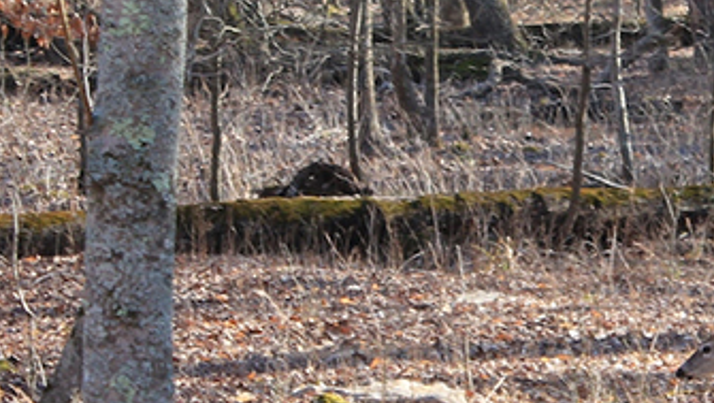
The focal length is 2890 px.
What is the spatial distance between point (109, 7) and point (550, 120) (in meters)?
30.0

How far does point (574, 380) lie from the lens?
1911 centimetres

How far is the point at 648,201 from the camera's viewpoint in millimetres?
26304

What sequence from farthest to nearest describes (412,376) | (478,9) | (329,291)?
(478,9) > (329,291) > (412,376)

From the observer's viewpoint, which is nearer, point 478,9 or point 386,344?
point 386,344

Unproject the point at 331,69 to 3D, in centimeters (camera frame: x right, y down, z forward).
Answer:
(-36, -184, 4034)

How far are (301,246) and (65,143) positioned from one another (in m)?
8.66

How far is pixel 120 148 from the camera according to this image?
8.14 metres

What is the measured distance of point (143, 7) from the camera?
8094 millimetres

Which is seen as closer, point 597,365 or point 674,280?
point 597,365

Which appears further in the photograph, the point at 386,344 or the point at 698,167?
the point at 698,167

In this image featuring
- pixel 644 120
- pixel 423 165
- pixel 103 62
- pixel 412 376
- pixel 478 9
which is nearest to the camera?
pixel 103 62

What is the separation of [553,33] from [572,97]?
27.5 feet

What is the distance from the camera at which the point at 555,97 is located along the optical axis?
130 ft

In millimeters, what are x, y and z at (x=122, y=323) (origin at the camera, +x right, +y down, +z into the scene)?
(-667, 346, 8242)

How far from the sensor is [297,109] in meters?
37.7

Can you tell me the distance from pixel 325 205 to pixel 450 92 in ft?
49.2

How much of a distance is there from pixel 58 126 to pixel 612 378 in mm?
16543

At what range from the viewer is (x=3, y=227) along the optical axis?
24.4 meters

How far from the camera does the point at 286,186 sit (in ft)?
89.7

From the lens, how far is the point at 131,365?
8.29m

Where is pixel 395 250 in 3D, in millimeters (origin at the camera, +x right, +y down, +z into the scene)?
(333, 426, 25063)

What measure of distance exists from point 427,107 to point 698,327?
1325 cm
